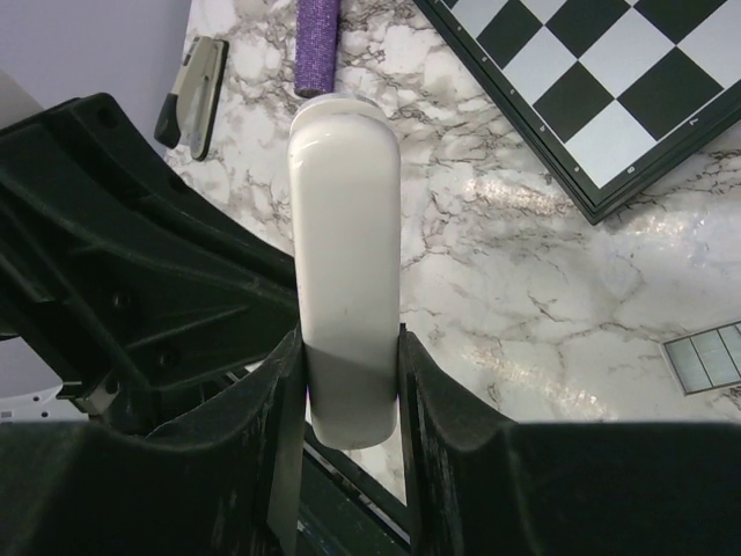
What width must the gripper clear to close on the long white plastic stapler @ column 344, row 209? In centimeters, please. That'd be about 2.7 centimeters.
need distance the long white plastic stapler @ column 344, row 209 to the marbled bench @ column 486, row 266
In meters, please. The distance is about 0.235 meters.
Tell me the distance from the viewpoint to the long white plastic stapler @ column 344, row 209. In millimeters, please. Around 110 millimeters.
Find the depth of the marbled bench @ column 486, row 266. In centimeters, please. Around 32.8 centimeters.
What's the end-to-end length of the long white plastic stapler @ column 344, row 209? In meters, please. I make the long white plastic stapler @ column 344, row 209 about 0.104 meters.
